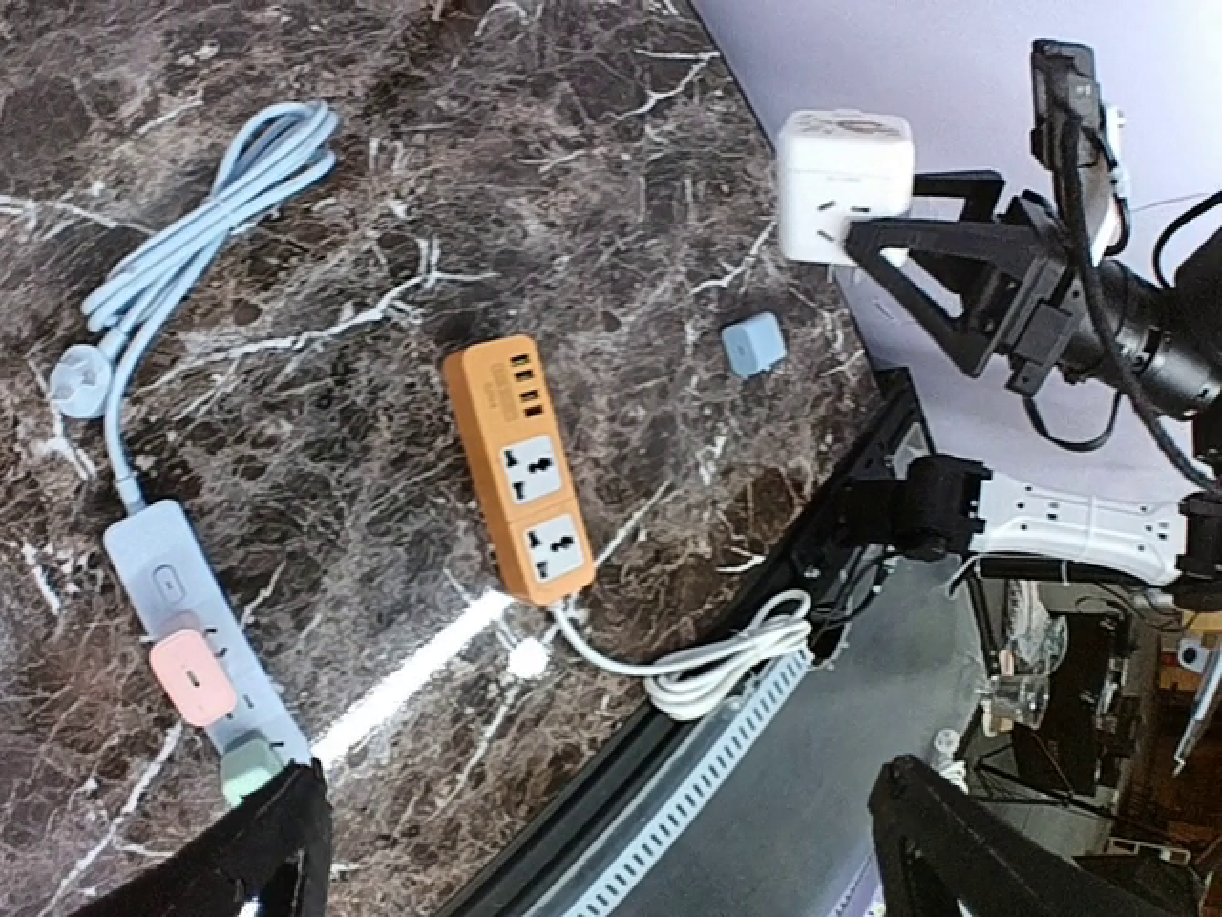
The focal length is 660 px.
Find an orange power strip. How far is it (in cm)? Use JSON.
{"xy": [493, 381], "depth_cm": 37.1}
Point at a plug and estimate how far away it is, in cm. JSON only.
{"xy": [83, 373], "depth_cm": 24.9}
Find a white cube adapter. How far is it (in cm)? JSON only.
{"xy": [846, 163], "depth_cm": 23.1}
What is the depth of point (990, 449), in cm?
70.0
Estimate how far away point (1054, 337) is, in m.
0.219
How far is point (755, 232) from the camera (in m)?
0.562
